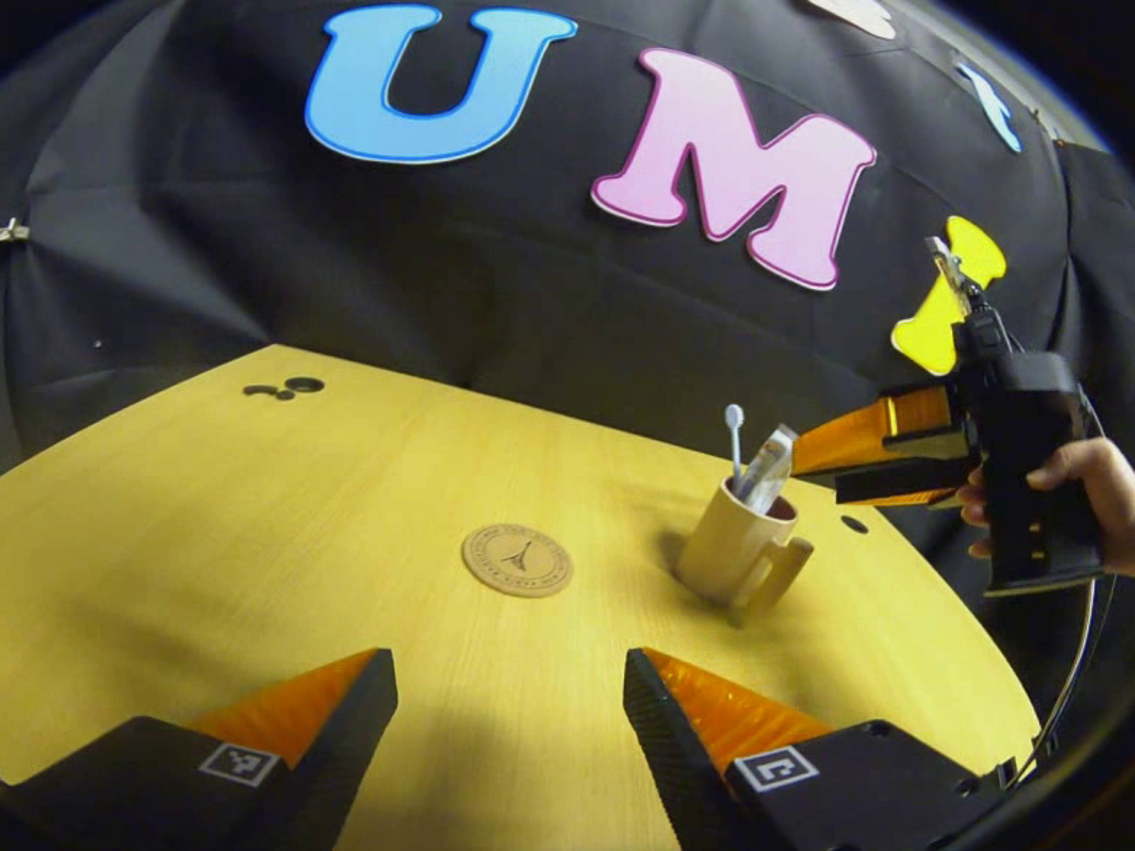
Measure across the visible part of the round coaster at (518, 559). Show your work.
Physical size ≈ 8.7 cm
Edge pixels: (465, 541), (570, 580)
Apparent size = sqrt((570 - 465)^2 + (580 - 541)^2) = 112 px
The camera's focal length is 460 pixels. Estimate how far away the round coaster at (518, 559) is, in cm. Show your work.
Distance = focal length * physical size / apparent size = 460 * 8.7 / 112 = 35.7 cm
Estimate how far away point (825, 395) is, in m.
0.58
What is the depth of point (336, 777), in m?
0.08
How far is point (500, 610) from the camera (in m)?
0.29
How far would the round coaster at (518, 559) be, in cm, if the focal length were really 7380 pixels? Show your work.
Distance = focal length * physical size / apparent size = 7380 * 8.7 / 112 = 573.3 cm
